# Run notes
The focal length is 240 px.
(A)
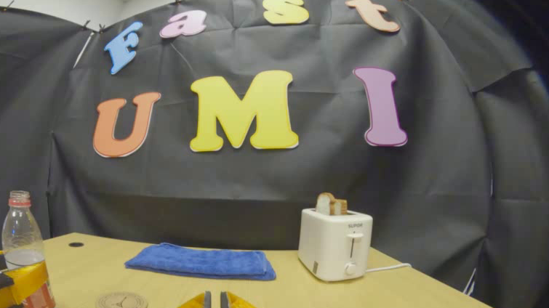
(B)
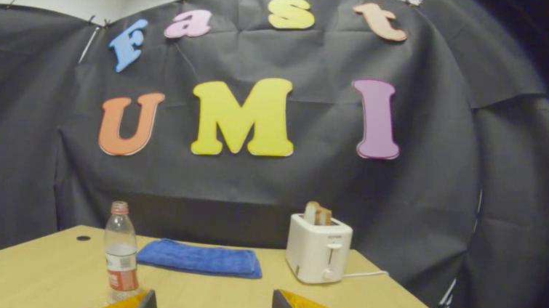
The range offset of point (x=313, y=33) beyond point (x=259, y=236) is 12.1 centimetres.
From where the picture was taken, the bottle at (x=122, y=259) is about 29.1 centimetres away.
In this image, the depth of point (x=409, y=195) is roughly 69.0 centimetres.
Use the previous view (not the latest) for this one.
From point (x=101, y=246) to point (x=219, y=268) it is 43.9 centimetres.
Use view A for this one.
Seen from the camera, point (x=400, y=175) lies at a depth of 66.3 centimetres.
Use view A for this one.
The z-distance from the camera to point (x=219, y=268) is 45.4 centimetres.
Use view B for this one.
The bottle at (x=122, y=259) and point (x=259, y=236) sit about 51.2 centimetres from each other.
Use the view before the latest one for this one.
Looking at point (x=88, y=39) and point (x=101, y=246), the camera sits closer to point (x=101, y=246).
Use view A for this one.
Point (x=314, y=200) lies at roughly 68.4 centimetres from the camera.
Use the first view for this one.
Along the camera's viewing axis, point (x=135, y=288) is 31.9 centimetres out.
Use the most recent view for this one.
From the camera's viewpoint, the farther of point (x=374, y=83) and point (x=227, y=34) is point (x=227, y=34).
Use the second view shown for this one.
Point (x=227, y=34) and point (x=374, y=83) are 64.6 centimetres apart.
